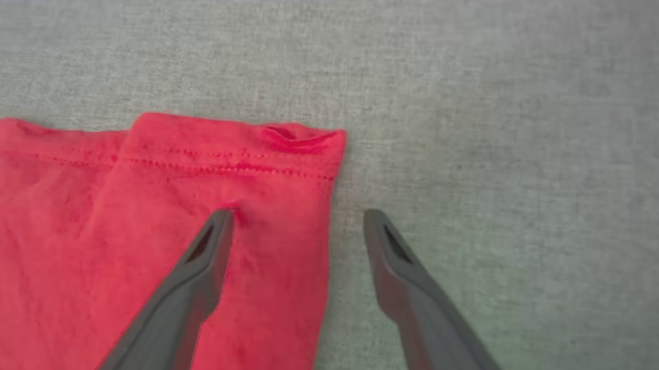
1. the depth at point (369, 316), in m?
About 0.112 m from the camera.
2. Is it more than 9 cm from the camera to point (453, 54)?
Yes
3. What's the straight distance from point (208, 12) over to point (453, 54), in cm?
Just about 10.3 cm.
